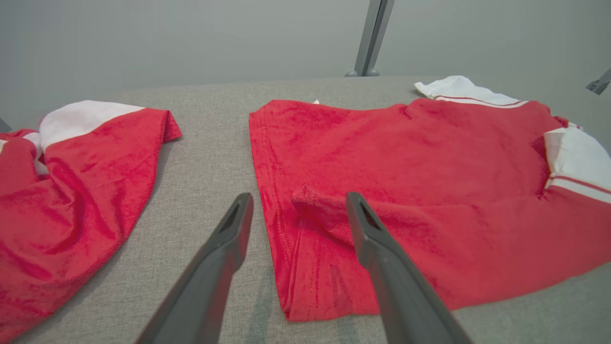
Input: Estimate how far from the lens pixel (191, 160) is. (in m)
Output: 0.232 m
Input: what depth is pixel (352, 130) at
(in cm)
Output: 25.9 cm
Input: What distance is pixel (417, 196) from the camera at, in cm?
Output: 21.1 cm
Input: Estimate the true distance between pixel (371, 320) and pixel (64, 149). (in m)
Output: 0.283 m
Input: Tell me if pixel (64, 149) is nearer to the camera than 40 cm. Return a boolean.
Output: true
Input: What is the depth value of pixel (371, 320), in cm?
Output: 15.7 cm
